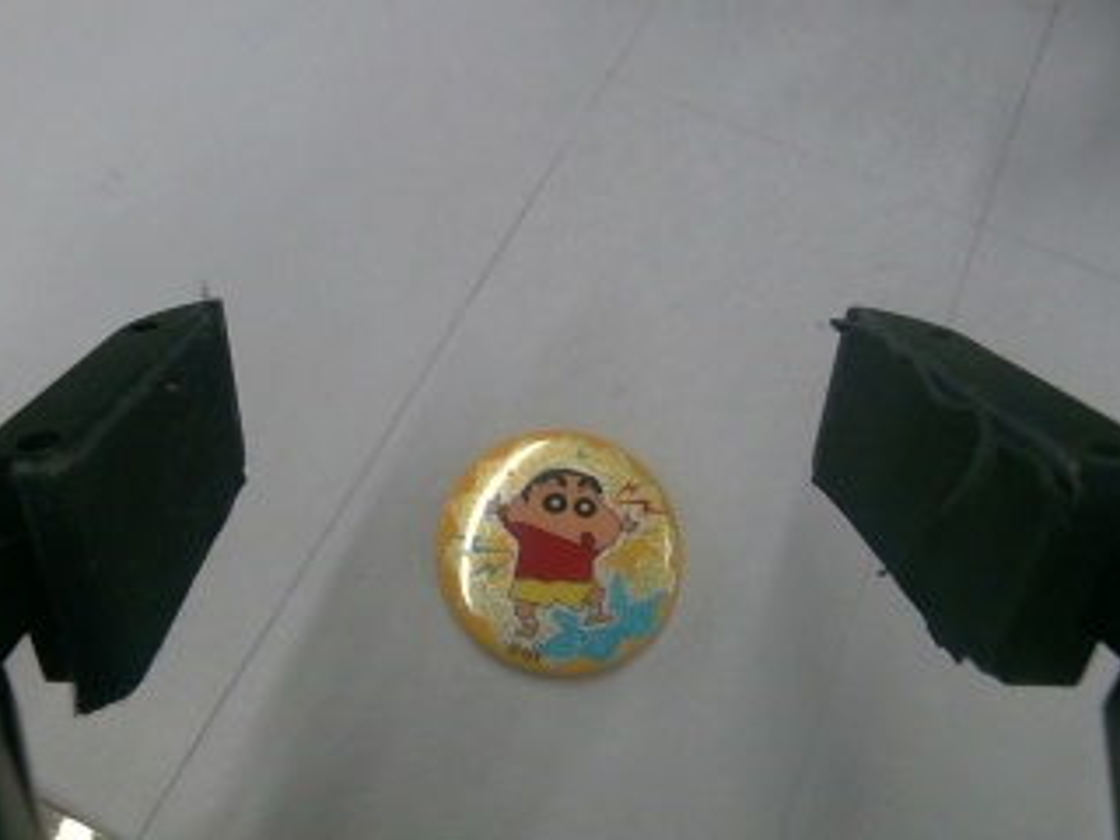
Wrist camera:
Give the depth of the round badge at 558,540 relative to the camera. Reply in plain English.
I'd say 13.6cm.
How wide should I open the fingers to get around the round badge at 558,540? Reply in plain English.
roughly 4.3cm
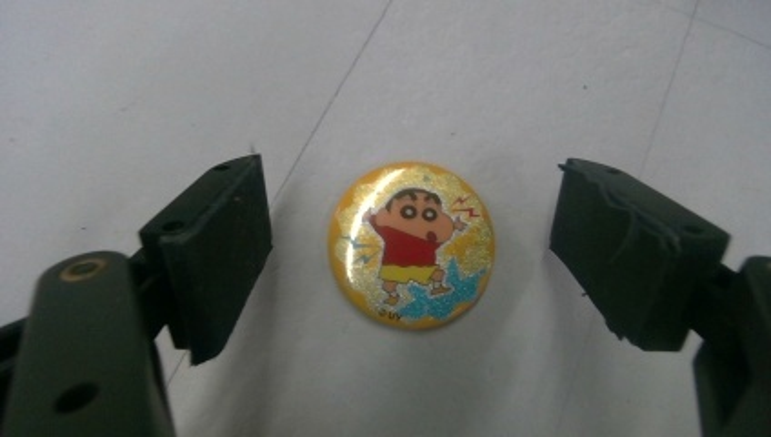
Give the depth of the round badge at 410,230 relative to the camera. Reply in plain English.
I'd say 10.3cm.
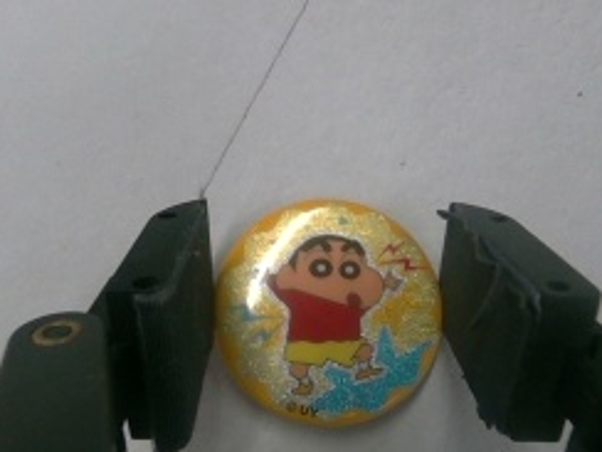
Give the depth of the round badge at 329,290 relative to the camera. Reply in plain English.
I'd say 9.3cm.
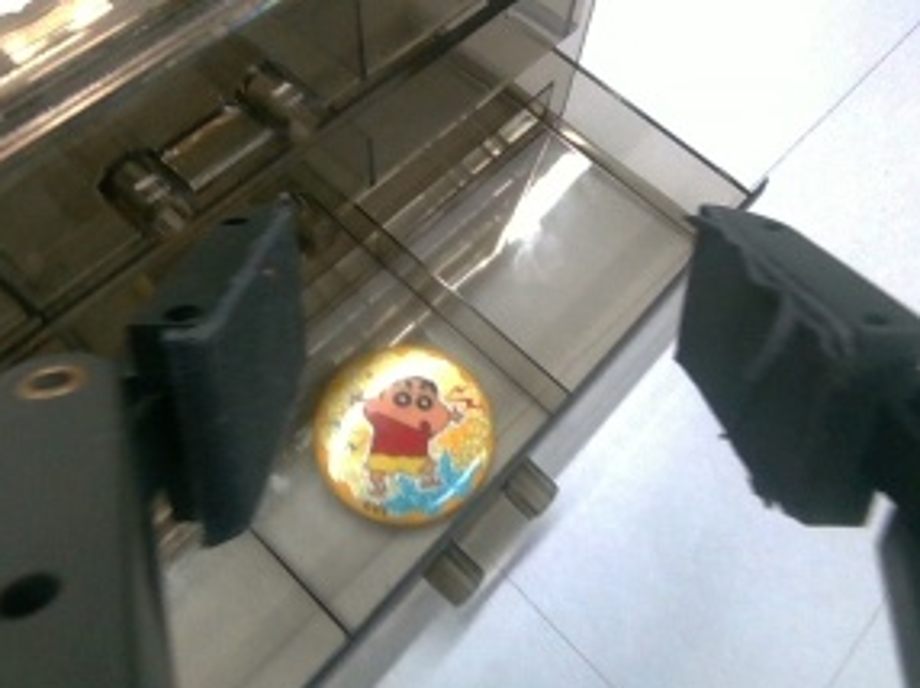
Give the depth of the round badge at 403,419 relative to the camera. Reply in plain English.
I'd say 17.3cm.
